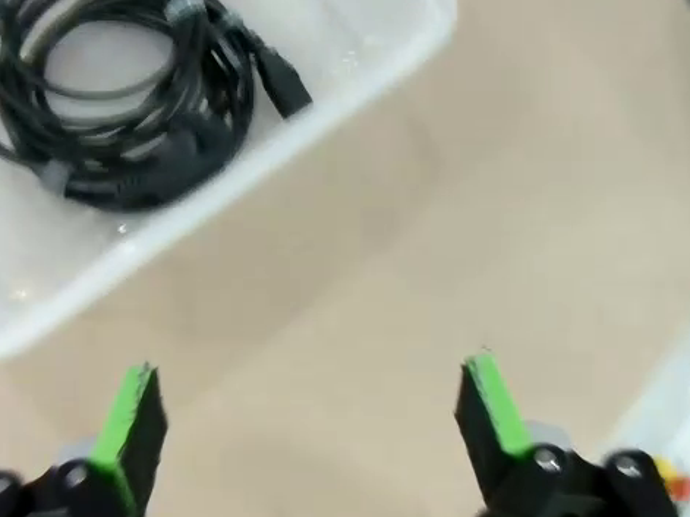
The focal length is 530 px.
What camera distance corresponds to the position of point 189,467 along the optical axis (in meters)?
0.32

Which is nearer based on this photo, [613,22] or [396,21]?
[396,21]

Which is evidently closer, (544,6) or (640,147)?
(544,6)

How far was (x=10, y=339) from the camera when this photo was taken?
0.625 feet

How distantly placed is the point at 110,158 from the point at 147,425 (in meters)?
0.19

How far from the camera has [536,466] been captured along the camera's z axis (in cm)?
9.4

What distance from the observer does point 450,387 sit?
1.275 ft

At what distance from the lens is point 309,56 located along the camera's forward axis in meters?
0.36

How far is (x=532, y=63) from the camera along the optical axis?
439 millimetres

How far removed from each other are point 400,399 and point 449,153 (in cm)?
18.9

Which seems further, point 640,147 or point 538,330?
point 640,147

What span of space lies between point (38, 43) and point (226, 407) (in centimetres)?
26.4

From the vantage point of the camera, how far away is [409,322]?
14.93 inches

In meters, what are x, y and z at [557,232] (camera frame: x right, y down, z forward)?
(0.185, -0.022, 0.436)

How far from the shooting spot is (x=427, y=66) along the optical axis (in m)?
0.40

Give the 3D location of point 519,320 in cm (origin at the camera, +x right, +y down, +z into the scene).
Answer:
(14.2, 5.0, 41.5)

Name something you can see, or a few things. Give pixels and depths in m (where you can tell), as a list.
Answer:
- bundled cables (110, 72)
- tan table (460, 173): 0.403 m

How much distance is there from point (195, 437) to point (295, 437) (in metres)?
0.07
